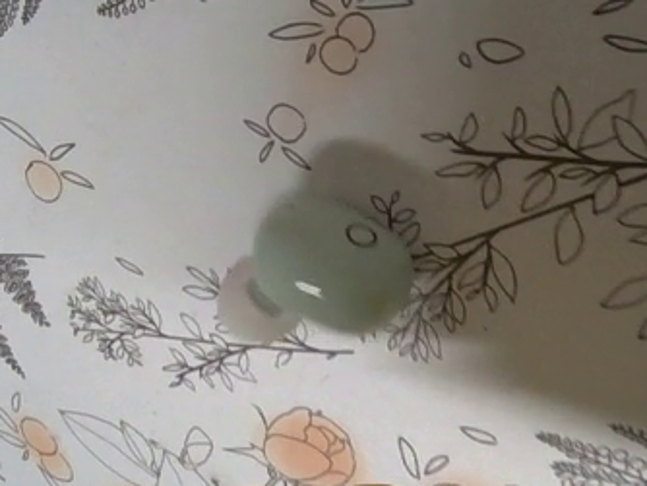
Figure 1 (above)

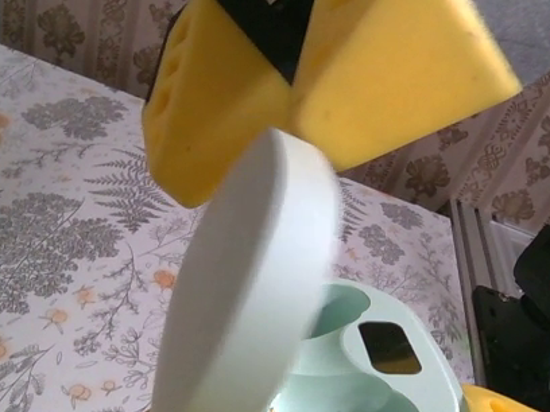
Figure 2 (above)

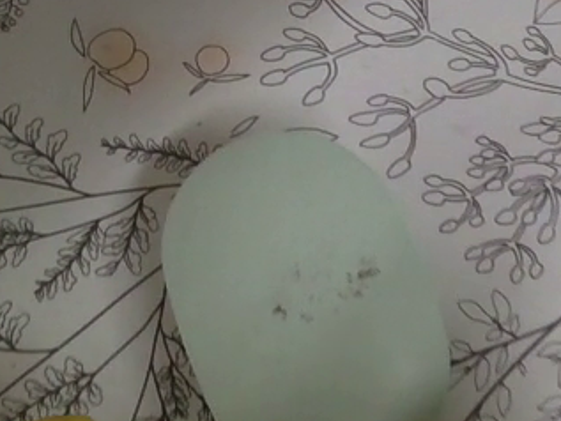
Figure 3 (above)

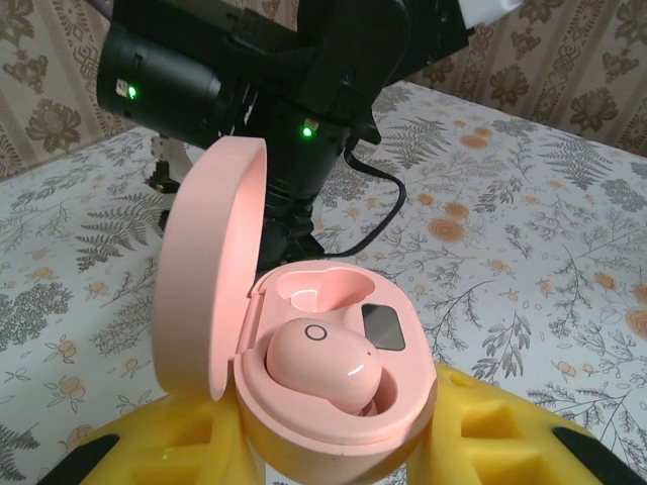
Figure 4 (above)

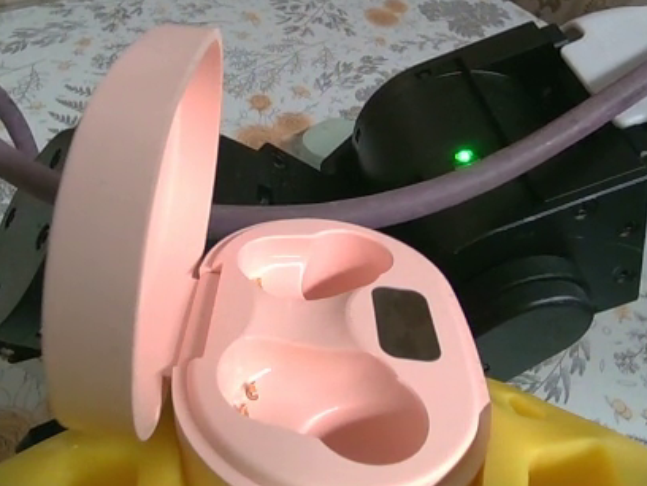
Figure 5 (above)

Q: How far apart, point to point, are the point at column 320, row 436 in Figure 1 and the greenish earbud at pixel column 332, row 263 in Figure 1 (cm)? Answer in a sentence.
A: The actual distance between the point at column 320, row 436 in Figure 1 and the greenish earbud at pixel column 332, row 263 in Figure 1 is close to 3.8 centimeters.
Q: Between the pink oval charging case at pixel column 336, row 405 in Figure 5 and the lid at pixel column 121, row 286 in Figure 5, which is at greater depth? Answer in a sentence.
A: Of the pink oval charging case at pixel column 336, row 405 in Figure 5 and the lid at pixel column 121, row 286 in Figure 5, the one farther from the camera is the pink oval charging case.
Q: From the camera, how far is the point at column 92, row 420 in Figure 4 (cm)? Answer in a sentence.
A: The point at column 92, row 420 in Figure 4 appears at a camera distance of 27.2 centimeters.
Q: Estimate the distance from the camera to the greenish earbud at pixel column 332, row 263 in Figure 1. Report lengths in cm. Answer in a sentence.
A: The picture puts the greenish earbud at pixel column 332, row 263 in Figure 1 at a depth of 10.1 centimeters.
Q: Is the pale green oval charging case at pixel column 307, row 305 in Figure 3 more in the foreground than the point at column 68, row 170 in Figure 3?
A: Yes
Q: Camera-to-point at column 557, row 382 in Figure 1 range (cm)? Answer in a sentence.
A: The distance from the camera to the point at column 557, row 382 in Figure 1 is 10.1 centimeters.
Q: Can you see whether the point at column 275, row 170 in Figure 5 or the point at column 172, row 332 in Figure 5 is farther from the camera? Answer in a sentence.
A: Given the point at column 275, row 170 in Figure 5 and the point at column 172, row 332 in Figure 5, the farther one from the lens is the point at column 275, row 170 in Figure 5.
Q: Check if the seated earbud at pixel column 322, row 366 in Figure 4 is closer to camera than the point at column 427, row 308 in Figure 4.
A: Yes
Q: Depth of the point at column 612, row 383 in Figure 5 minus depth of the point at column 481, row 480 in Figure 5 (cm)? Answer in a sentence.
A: Measured from the camera, the point at column 612, row 383 in Figure 5 sits behind the point at column 481, row 480 in Figure 5 by 36.1 centimeters.
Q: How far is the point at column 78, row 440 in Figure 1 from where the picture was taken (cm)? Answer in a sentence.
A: The camera sees the point at column 78, row 440 in Figure 1 at a depth of 16.1 centimeters.
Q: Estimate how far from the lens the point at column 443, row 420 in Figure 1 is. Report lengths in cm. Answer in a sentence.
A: The range from the camera to the point at column 443, row 420 in Figure 1 is 11.3 centimeters.
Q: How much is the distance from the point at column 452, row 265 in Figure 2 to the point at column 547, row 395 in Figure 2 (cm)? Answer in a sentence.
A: A straight line from the point at column 452, row 265 in Figure 2 to the point at column 547, row 395 in Figure 2 would be 19.4 centimeters long.
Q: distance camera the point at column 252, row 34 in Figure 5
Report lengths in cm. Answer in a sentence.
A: The point at column 252, row 34 in Figure 5 has a depth from the camera of 61.9 centimeters.
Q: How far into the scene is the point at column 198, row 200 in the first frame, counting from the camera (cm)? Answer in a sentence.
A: The distance from the camera to the point at column 198, row 200 in the first frame comes out to 11.7 centimeters.
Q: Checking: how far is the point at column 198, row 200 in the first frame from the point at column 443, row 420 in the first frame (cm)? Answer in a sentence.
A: The Euclidean distance from the point at column 198, row 200 in the first frame to the point at column 443, row 420 in the first frame measures 5.0 centimeters.
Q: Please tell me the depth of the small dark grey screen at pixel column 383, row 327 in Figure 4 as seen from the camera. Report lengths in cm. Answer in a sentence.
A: The range from the camera to the small dark grey screen at pixel column 383, row 327 in Figure 4 is 8.6 centimeters.
